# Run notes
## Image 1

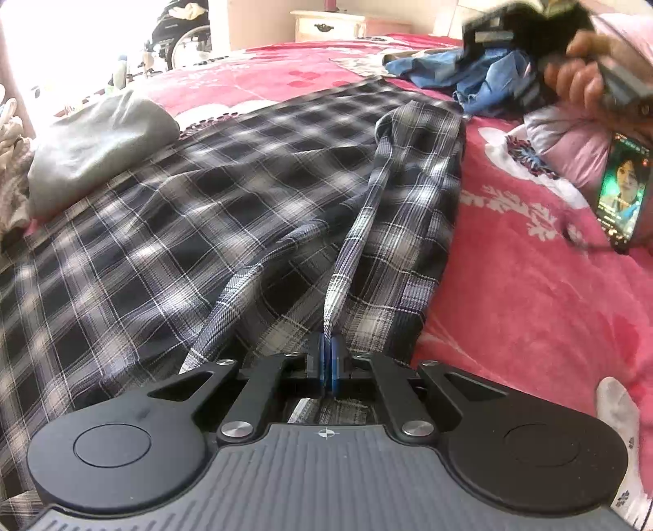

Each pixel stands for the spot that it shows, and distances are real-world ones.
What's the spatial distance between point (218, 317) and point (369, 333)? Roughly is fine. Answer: 3 in
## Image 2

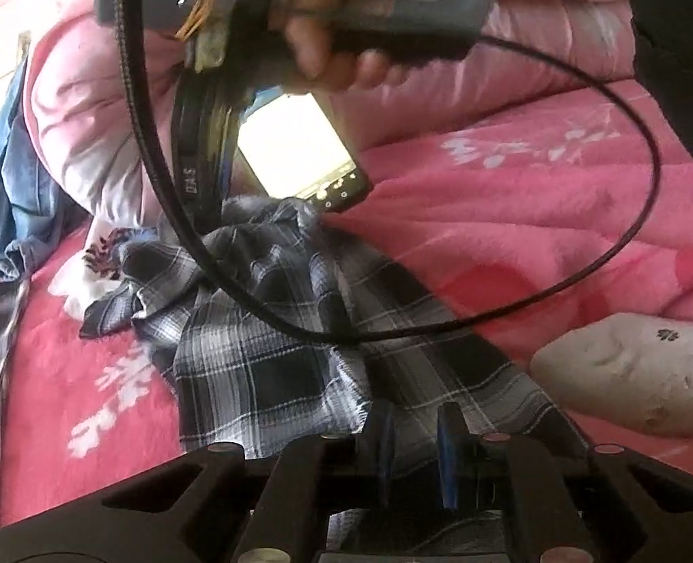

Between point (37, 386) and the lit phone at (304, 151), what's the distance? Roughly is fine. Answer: 10 in
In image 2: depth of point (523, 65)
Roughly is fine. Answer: 16 in
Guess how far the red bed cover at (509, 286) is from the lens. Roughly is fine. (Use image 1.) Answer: 8 in
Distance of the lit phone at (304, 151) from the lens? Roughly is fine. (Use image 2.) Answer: 14 in
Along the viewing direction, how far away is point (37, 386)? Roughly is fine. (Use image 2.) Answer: 11 in
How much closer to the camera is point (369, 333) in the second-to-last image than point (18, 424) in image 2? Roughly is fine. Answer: 4 in
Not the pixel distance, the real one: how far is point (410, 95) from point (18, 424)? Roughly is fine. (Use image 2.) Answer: 15 in
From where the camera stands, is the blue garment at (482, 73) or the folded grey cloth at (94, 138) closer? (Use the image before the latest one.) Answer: the folded grey cloth
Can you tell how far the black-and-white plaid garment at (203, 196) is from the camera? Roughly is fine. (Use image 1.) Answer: 10 in
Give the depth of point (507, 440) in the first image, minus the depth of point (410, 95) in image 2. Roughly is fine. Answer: -13 in
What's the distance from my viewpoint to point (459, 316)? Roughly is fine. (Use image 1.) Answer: 8 in
